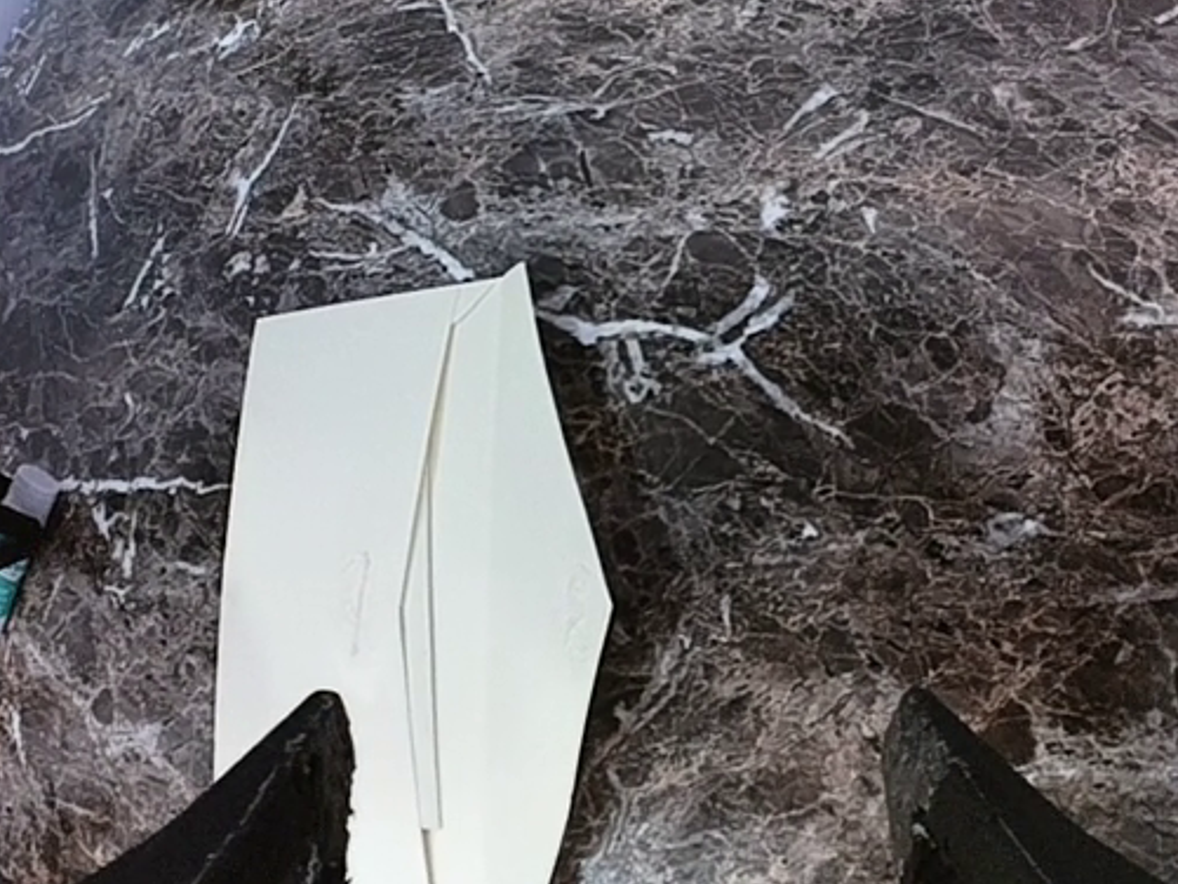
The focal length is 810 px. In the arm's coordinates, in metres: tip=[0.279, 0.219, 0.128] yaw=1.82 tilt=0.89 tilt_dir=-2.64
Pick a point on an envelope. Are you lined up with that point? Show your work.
Envelope: pixel (415, 563)
Spot straight below the gripper: (751, 693)
Offset right in the image: about -0.102 m
Offset up in the image: about 0.039 m
Image right, in the arm's axes = (cos(yaw), sin(yaw)) = (cos(1.82), sin(1.82)) = (-0.247, 0.969)
Image up, in the arm's axes = (-sin(yaw), cos(yaw)) = (-0.969, -0.247)
Move = offset right * image right + offset up * image up = -0.102 * (-0.247, 0.969) + 0.039 * (-0.969, -0.247) = (-0.013, -0.108) m
Goal = tip + move = (0.279, 0.219) + (-0.013, -0.108) = (0.266, 0.111) m
Length of the move = sqrt((-0.013)^2 + (-0.108)^2) = 0.109 m
Lined up (within 0.02 m)? 0.109 >= 0.02, so no
